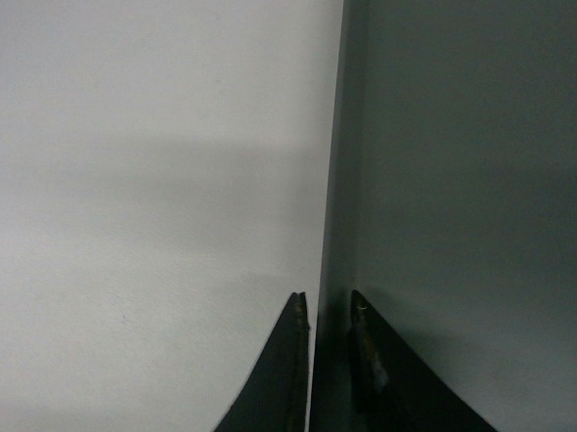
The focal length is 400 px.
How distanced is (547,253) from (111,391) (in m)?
0.130

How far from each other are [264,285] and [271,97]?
0.067 m

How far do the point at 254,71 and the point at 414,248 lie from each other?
0.277 ft

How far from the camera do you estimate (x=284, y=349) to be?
3.00 inches

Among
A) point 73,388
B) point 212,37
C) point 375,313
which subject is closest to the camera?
point 375,313

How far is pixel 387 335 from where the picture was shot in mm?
80

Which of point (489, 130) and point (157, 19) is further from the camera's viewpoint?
point (157, 19)

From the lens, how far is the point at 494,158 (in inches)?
4.70

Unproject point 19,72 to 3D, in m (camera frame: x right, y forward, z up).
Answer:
(-0.106, 0.154, 0.056)

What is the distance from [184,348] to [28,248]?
0.210 ft

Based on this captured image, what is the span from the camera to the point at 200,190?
0.131 m

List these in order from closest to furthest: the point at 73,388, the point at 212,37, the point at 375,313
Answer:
the point at 375,313, the point at 73,388, the point at 212,37

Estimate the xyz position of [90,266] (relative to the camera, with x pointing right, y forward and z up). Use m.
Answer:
(-0.063, 0.126, -0.016)

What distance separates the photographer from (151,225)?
129 millimetres

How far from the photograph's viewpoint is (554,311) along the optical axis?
0.341ft

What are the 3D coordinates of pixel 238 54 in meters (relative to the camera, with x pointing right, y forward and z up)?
(-0.019, 0.146, 0.060)

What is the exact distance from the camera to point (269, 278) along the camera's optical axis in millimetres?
120

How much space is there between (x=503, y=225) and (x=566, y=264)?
1.9 centimetres

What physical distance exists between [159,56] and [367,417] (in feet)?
0.454

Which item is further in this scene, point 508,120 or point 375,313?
point 508,120

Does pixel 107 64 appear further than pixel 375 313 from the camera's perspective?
Yes

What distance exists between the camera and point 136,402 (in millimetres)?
113

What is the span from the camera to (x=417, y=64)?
0.432 ft
